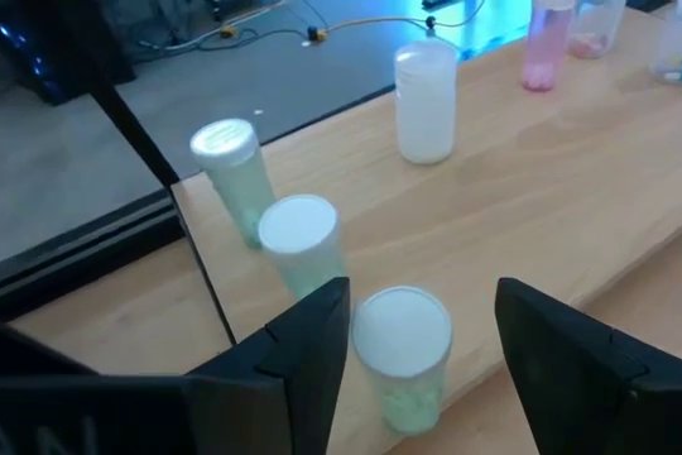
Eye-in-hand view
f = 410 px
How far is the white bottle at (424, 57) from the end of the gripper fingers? Close to 148 millimetres.
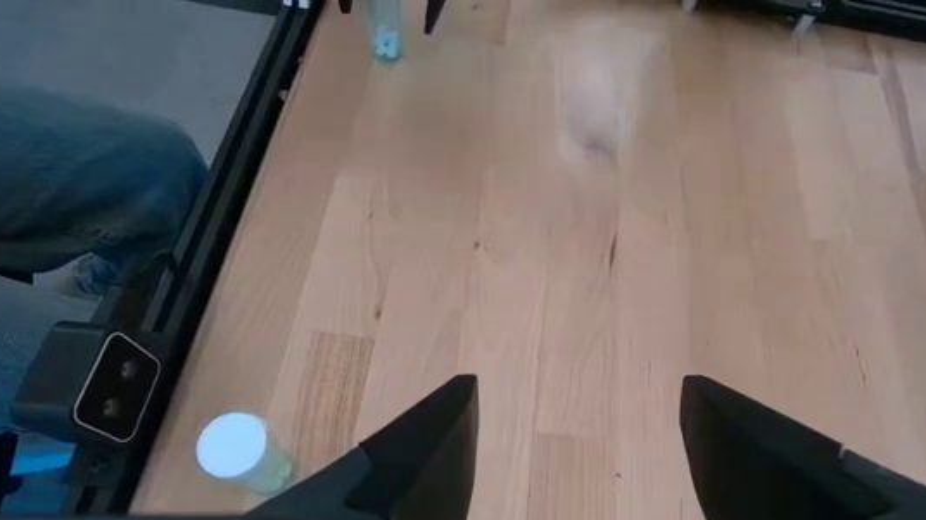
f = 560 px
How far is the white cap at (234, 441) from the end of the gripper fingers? Close to 182 millimetres.
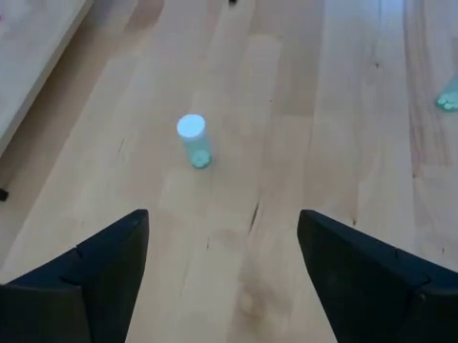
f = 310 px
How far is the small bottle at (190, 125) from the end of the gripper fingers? Close to 186 millimetres.
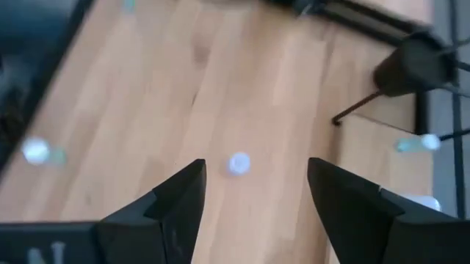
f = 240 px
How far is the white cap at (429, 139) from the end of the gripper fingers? Close to 431 millimetres.
